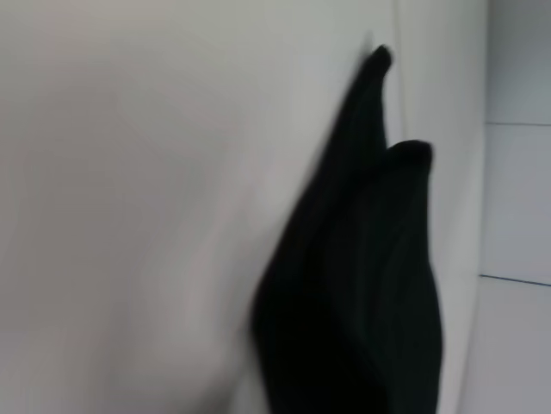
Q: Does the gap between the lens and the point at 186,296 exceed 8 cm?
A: Yep.
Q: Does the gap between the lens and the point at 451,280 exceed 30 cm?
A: Yep.
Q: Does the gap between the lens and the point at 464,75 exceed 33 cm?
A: Yep.
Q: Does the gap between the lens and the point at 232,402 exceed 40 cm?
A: Nope.
